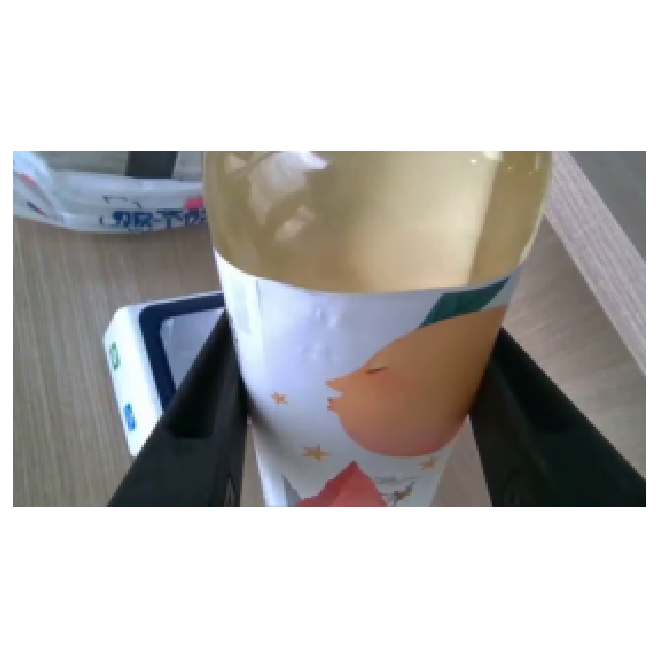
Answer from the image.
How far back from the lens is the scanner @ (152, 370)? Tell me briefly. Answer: Roughly 27.0 centimeters from the viewpoint.
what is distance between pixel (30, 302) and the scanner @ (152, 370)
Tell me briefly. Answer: About 11.7 centimeters.
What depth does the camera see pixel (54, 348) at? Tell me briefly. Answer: The depth is 29.0 centimeters.
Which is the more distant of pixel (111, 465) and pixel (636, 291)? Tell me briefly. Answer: pixel (111, 465)
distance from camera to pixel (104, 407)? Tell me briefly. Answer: Maybe 29.1 centimeters.
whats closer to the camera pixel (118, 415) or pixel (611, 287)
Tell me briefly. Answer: It looks like pixel (611, 287) is nearer.
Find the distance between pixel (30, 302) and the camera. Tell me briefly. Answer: Maybe 29.6 centimeters.
